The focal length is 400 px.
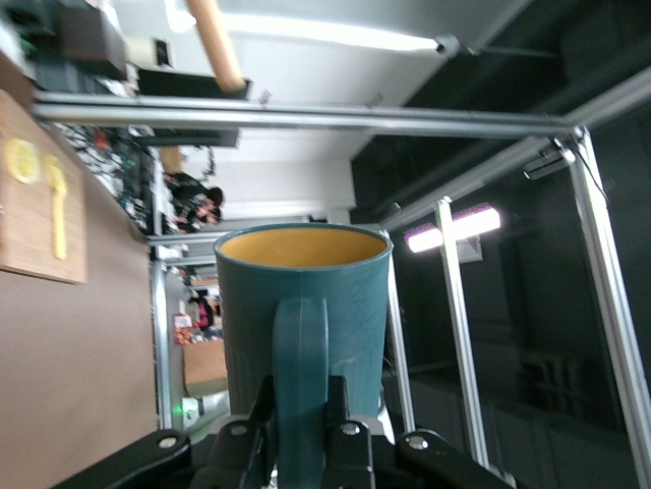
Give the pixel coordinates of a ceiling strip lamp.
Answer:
[305, 30]

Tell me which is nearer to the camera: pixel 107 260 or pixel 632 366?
pixel 632 366

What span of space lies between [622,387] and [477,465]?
1074 mm

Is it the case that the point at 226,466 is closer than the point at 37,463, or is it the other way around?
the point at 226,466

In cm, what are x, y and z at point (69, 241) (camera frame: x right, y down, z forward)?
(-48.0, -1.2, 72.5)

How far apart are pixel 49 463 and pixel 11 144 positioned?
1.594ft

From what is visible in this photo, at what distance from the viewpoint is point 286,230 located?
0.684 feet

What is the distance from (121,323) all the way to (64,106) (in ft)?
2.38

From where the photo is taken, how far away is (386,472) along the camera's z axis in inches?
4.18

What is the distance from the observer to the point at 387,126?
82.5 centimetres

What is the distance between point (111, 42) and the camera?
2.267ft

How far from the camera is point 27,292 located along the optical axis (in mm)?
581

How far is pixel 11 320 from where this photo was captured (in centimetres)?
52.8

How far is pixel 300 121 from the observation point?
0.76 metres

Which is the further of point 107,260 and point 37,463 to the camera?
point 107,260

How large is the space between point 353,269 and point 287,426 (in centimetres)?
5.7

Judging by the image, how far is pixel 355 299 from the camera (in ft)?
0.48

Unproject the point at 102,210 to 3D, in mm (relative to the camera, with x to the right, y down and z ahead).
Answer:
(-609, -103, 1052)
